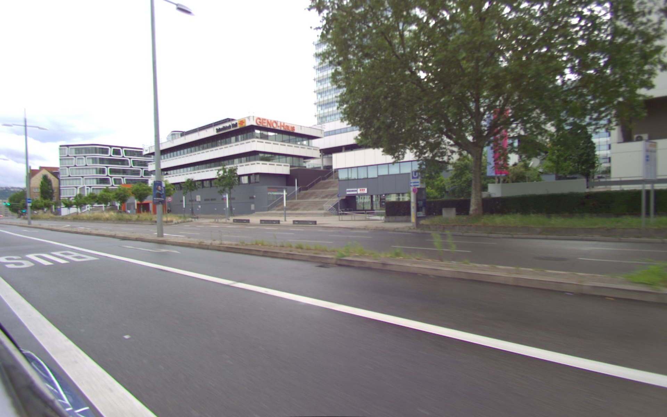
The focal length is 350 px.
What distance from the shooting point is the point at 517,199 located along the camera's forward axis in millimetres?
23592

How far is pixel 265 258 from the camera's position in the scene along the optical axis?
11.0 meters

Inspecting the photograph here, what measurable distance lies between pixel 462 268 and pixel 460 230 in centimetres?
1270

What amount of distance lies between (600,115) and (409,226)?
42.3 ft

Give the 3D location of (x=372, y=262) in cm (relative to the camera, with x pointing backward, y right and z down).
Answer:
(-852, 108, 131)

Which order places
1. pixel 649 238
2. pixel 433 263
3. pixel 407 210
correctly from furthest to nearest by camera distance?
pixel 407 210 > pixel 649 238 > pixel 433 263

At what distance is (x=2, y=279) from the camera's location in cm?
841

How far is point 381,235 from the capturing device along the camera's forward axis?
2049cm

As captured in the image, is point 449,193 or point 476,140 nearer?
point 476,140

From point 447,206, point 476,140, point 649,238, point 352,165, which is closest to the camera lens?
point 649,238

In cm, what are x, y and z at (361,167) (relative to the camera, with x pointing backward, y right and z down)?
(-5070, 481, -563)

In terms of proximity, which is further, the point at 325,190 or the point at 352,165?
the point at 325,190

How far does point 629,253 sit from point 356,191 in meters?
41.6

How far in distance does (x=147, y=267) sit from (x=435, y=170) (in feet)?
52.9

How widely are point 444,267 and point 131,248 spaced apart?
1304 cm

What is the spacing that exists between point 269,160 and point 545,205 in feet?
206

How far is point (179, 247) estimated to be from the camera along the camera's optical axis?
49.2 feet

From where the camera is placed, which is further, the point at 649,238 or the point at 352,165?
the point at 352,165

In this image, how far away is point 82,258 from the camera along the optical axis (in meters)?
11.9

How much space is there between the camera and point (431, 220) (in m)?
22.5

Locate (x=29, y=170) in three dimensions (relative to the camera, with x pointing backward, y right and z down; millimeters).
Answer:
(-44494, -38416, -4586)

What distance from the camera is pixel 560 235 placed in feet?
51.6

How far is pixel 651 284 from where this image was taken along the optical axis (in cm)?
549
